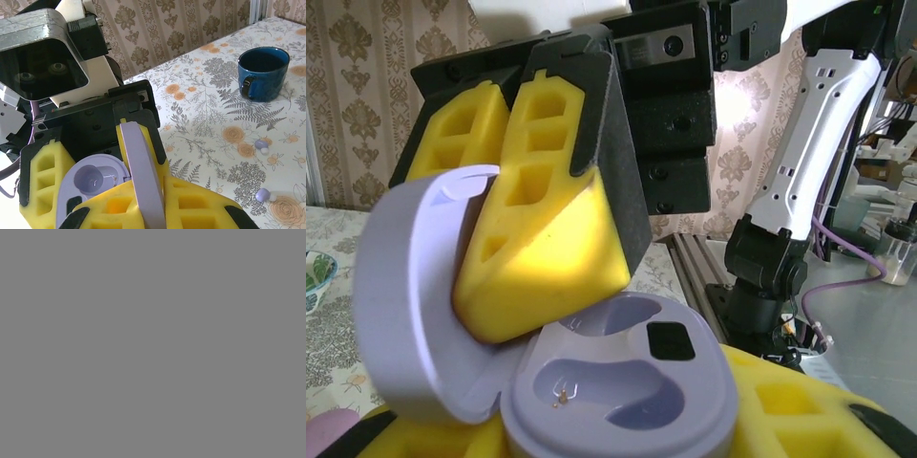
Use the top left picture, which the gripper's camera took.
<question>What's the length of the vector from the raised lid at (141, 166) to the point at (112, 37) (centimeters)?</question>
<answer>61.4 centimeters</answer>
<question>What depth would a depth sensor at the camera report for the point at (270, 149) (centimeters)?</question>
<answer>32.7 centimeters</answer>
<question>Let me know the depth of the raised lid at (141, 166). (in centimeters)</question>
<answer>7.1 centimeters</answer>
<question>does the point at (47, 120) sit further than 26 centimeters away from the lens</question>
<answer>no</answer>
<question>In this picture, how far from the camera is the point at (112, 37) (centimeters)?</question>
<answer>60.6 centimeters</answer>
